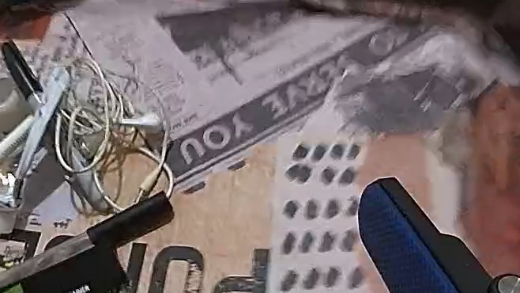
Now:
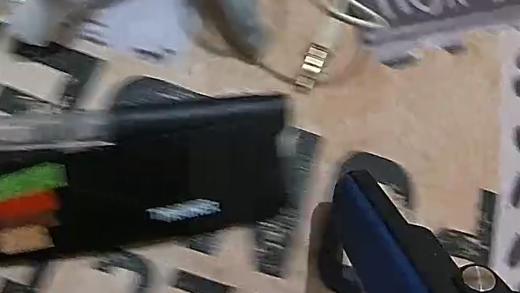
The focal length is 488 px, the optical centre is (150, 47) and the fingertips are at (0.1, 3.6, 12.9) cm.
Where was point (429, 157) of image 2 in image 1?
[214, 239]
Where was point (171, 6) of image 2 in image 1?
[68, 194]
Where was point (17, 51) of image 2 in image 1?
[1, 237]
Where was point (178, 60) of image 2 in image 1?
[72, 223]
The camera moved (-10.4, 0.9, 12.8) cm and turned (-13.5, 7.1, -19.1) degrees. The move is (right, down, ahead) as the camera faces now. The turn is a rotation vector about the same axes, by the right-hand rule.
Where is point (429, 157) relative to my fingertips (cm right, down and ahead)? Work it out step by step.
In image 1: (214, 239)
Lens distortion: too large to triangulate
Depth by eye ≈ 12.5 cm
Right of the camera ≈ 8.3 cm
Down from the camera ≈ 3.2 cm
Offset = (right, down, depth) − fingertips = (8.3, 3.2, 12.5) − (0.1, 3.6, 12.9) = (8.2, -0.4, -0.4) cm
If I closed now, would that point be between the fingertips? no
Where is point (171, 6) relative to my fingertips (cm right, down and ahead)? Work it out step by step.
In image 1: (68, 194)
Lens distortion: small
Corrected for the turn = (68, 194) rotated by (13.5, -7.1, 19.1) degrees = (-16, 35)
Disparity in x = -16 − 171 = -187 px
Pixels from centre = -16 − 150 = -166 px
Depth = (focal length × move right − pixels from centre × move ahead) / disparity = (488 × (-10.4) − (-166) × 12.8) / (-187) = (-5075.2 − (-2124.8)) / (-187) = -2950.4 / (-187) = 15.8 cm
Right of the camera = (x − centre x) × depth / focal length = (171 − 150) × 15.8 / 488 = 0.7 cm
Down from the camera = (y − centre y) × depth / focal length = (6 − 47) × 15.8 / 488 = -1.3 cm
Offset = (right, down, depth) − fingertips = (0.7, -1.3, 15.8) − (0.1, 3.6, 12.9) = (0.6, -4.9, 2.9) cm
If I closed now, would that point be between the fingertips? no
